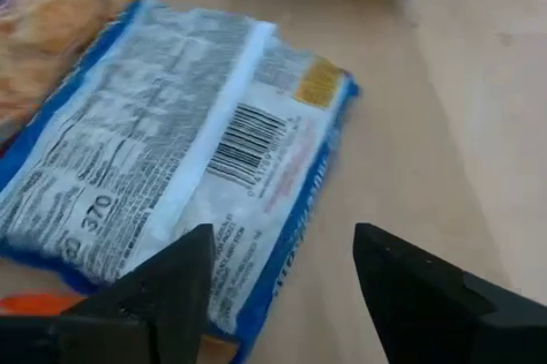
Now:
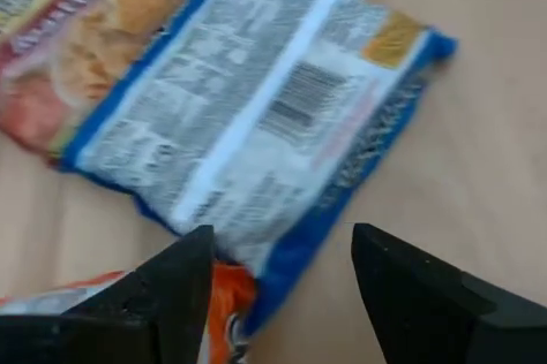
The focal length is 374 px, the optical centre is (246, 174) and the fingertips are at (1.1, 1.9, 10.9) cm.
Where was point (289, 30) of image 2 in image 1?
[222, 70]
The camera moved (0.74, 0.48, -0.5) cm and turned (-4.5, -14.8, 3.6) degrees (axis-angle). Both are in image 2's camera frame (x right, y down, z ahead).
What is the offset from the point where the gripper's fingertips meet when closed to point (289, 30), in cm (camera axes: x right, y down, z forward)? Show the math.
Same point in image 1: (222, 70)
Lens distortion: small
Corrected for the turn = (222, 70) rotated by (4.5, 14.8, -3.6) degrees = (312, 34)
Shift in x = 312 - 289 = 23 px
Pixels from centre = 312 - 246 = 66 px
Depth = (focal length · move right - pixels from centre · move ahead) / shift = (374 · 0.74 - 66 · (-0.5)) / 23 = (276.76 - (-33)) / 23 = 309.76 / 23 = 13.5 cm
Right of the camera = (x - centre x) · depth / focal length = (289 - 246) · 13.5 / 374 = 1.6 cm
Down from the camera = (y - centre y) · depth / focal length = (30 - 174) · 13.5 / 374 = -5.2 cm
From the fingertips = (right, down, depth) - fingertips = (1.6, -5.2, 13.5) - (1.1, 1.9, 10.9) = (0.5, -7.1, 2.6) cm
Between the fingers? no
